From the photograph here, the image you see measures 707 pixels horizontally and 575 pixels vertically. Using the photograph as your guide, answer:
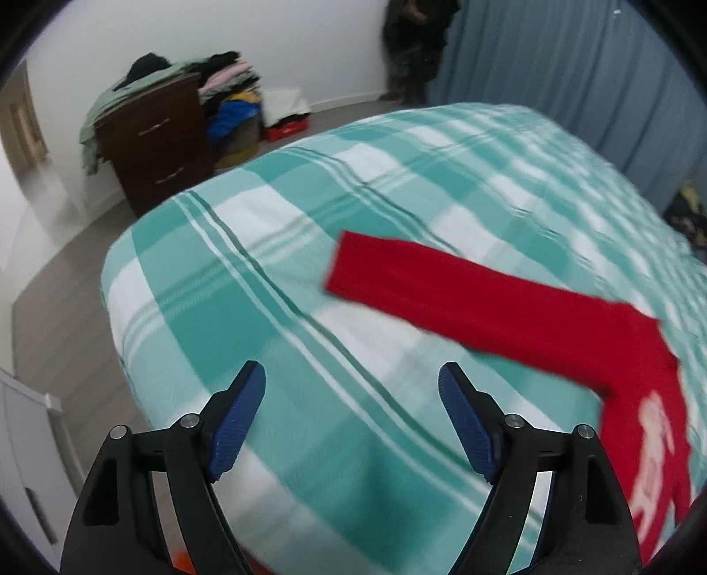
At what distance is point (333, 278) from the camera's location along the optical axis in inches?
9.10

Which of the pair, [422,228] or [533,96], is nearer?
[422,228]

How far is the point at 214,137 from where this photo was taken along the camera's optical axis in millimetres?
939

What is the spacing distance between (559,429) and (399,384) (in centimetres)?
15.5

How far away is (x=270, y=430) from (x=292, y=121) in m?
1.587

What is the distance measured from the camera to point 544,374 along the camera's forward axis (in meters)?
0.193

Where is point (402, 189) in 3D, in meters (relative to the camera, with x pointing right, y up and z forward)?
(0.065, 0.128, 0.317)

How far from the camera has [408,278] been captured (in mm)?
238

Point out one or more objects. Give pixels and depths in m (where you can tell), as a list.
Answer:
- person [415,48]
- red sweater [521,314]: 0.223 m
- bed [247,283]: 0.212 m
- dark wooden drawer chest [154,141]: 0.662 m

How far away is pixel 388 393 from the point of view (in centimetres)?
18.0

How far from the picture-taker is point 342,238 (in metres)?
0.252

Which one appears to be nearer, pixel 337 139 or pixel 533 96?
pixel 337 139

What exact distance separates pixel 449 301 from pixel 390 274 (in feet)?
0.188

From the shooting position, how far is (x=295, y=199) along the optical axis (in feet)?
0.933

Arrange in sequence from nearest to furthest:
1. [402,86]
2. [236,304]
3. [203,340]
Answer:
[203,340]
[236,304]
[402,86]

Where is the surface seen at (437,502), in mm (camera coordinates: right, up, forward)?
(56, -134, 130)

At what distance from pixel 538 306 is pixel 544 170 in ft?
1.422

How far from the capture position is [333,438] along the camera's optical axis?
0.151 meters
